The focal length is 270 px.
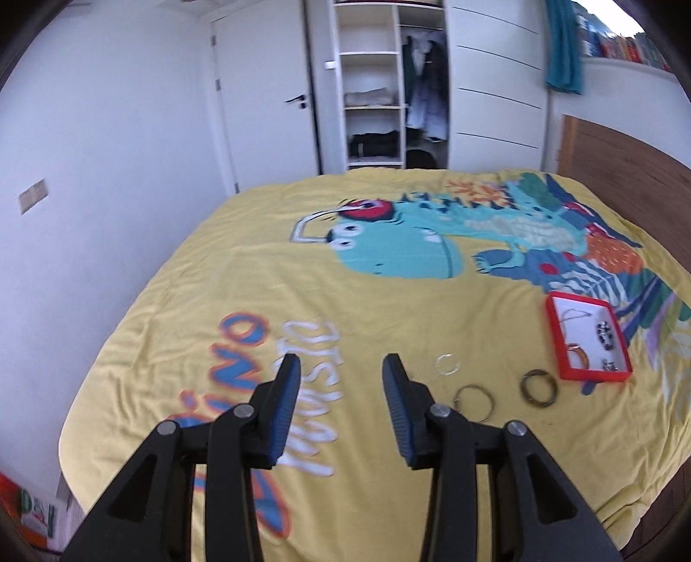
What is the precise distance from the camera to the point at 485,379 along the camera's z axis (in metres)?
0.376

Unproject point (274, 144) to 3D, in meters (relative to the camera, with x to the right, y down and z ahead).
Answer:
(-0.541, -1.184, 1.854)

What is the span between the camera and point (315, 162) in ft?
6.203

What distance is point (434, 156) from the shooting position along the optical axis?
5.990ft

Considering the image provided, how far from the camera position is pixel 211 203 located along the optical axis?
2.014 meters

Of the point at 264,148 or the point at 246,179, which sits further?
the point at 246,179

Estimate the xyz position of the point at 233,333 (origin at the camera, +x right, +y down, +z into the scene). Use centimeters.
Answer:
(-21.2, 8.3, 48.5)

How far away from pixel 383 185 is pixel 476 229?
0.472m

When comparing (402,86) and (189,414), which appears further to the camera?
(402,86)

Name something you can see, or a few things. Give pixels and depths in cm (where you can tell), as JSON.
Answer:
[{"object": "dark bangle", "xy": [539, 387]}, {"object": "thin gold bangle", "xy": [474, 398]}, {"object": "red-rimmed white tray", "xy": [554, 333], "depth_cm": 40.3}, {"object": "pale ring", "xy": [448, 364]}]

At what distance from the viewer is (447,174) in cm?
117.2

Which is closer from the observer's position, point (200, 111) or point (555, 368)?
point (555, 368)

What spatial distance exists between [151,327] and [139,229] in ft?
3.810

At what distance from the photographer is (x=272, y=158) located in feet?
6.411

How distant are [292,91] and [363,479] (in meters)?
2.159

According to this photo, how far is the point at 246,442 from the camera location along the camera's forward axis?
67 millimetres

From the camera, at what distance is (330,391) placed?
385mm

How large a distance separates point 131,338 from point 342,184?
3.227 feet
